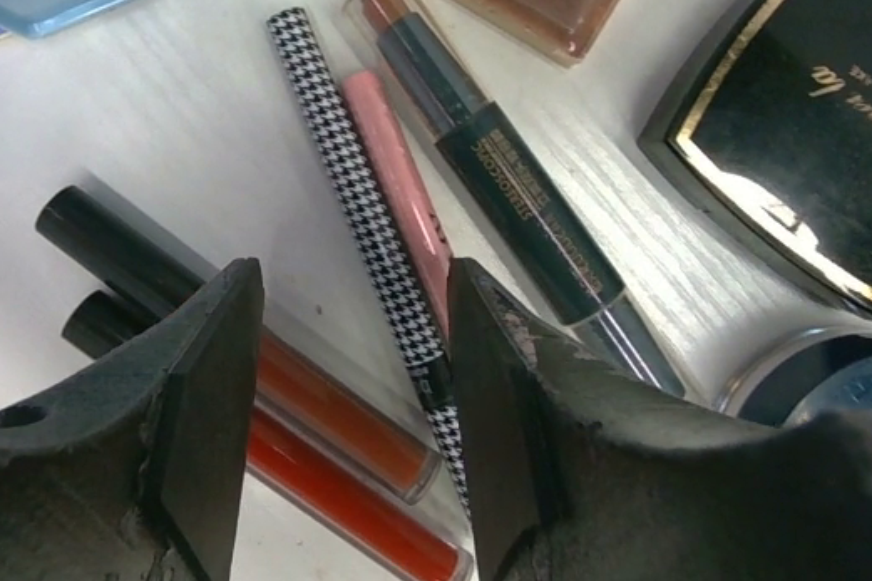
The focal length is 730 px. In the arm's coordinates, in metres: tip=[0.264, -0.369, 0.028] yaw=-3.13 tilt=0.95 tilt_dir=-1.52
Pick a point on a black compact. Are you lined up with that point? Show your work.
Black compact: pixel (851, 131)
Spot straight below the gripper: (358, 269)
Gap right in the picture ≈ 0.101 m
Gap up in the picture ≈ 0.029 m
Picture right, in the arm's axes = (cos(yaw), sin(yaw)) = (cos(-3.13), sin(-3.13)) = (-1.000, -0.012)
Picture up, in the arm's axes = (-sin(yaw), cos(yaw)) = (0.012, -1.000)
Move = gap right * picture right + gap up * picture up = 0.101 * (-1.000, -0.012) + 0.029 * (0.012, -1.000) = (-0.101, -0.030) m
Target = tip + move = (0.264, -0.369) + (-0.101, -0.030) = (0.163, -0.399) m
Distance to move = sqrt((-0.101)^2 + (-0.030)^2) = 0.105 m
Lined up (within 0.02 m)? 0.105 >= 0.02, so no
